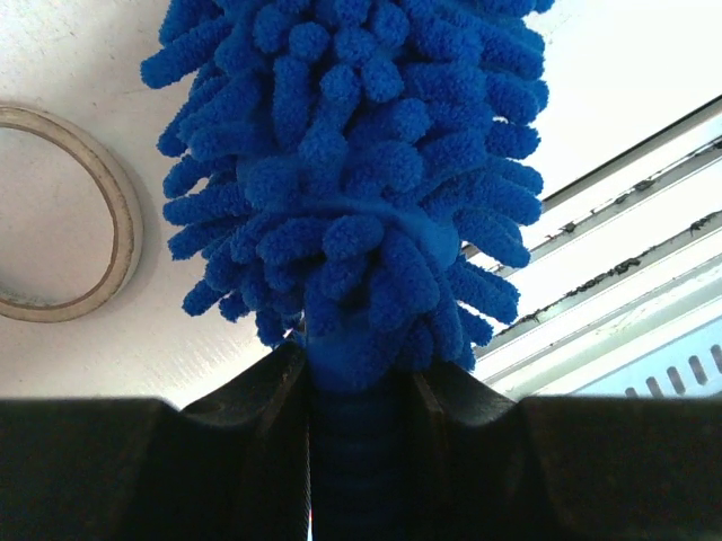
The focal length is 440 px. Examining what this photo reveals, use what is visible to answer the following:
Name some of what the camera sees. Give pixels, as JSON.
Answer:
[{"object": "tape ring", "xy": [68, 241]}]

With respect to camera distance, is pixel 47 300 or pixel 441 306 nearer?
pixel 441 306

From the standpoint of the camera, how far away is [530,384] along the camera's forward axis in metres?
0.218

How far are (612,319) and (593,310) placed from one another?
10 millimetres

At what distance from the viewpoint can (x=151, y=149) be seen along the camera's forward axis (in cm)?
18.3

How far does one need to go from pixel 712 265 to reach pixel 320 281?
197 mm

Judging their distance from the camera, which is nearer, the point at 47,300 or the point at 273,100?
the point at 273,100

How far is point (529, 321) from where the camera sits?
8.25 inches

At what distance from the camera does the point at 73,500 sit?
2.9 cm

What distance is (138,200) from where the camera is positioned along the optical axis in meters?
0.189

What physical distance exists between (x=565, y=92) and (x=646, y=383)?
14.7 centimetres

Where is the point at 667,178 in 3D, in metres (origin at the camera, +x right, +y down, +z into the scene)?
(0.132, -0.039, 0.189)

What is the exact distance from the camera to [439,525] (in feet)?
0.235

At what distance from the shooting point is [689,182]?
0.190 m

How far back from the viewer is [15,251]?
196mm

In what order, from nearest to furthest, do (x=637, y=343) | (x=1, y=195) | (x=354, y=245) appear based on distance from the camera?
(x=354, y=245)
(x=1, y=195)
(x=637, y=343)

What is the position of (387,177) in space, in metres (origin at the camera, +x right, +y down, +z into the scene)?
(0.005, -0.019, 0.091)

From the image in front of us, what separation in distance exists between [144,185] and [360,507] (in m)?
0.155
